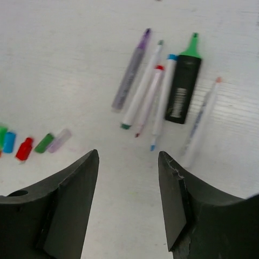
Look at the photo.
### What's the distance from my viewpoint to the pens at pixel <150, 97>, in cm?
24.4 centimeters

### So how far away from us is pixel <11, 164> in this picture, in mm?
322 millimeters

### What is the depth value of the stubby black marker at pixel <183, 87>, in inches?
9.0 inches

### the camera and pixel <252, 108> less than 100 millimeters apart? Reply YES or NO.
NO

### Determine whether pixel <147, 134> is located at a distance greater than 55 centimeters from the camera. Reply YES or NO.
NO

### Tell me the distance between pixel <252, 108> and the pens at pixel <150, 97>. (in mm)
110 millimeters

